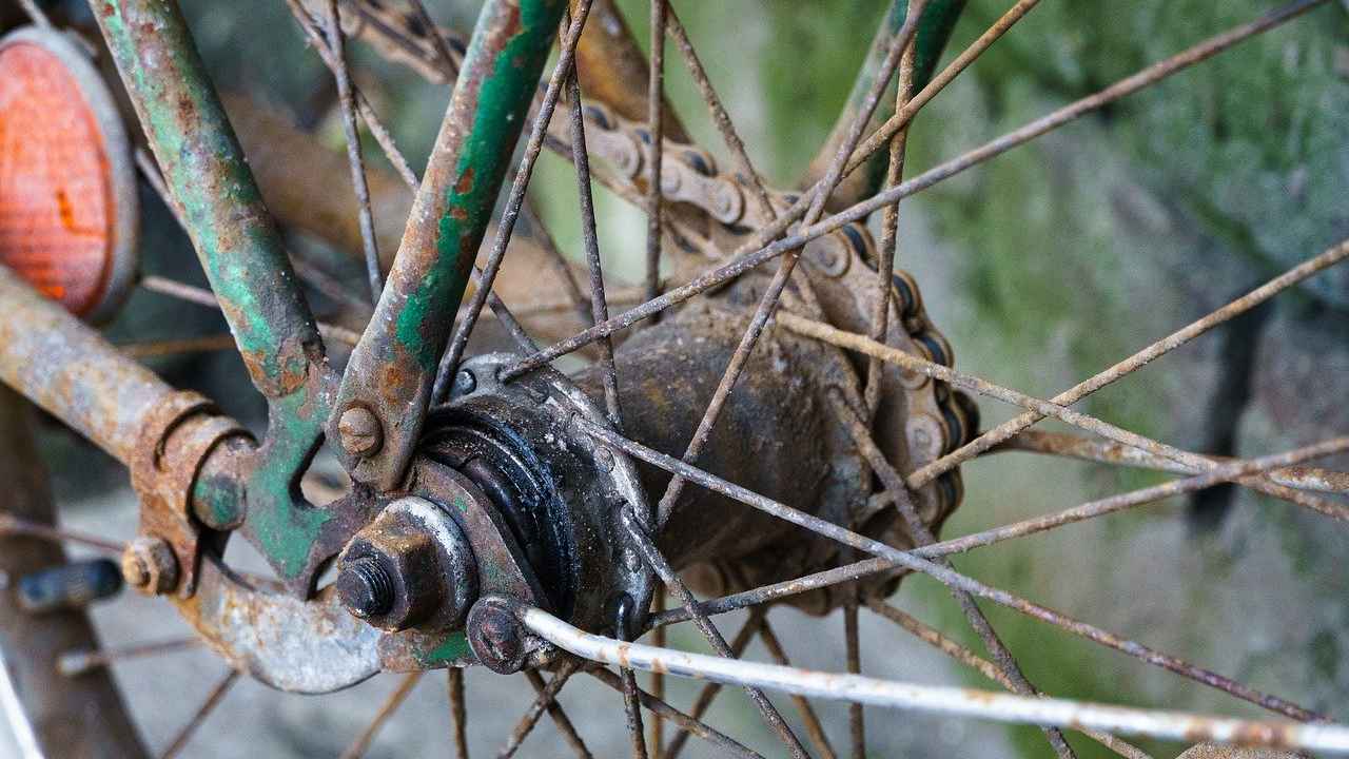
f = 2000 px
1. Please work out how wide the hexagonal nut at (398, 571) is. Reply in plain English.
Looks like 0.7in.
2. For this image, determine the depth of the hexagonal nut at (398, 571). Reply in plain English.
Around 12.4in.
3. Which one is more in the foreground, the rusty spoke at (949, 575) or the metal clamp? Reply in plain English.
That would be the rusty spoke.
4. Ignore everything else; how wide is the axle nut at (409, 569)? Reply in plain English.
The axle nut at (409, 569): about 0.8in.
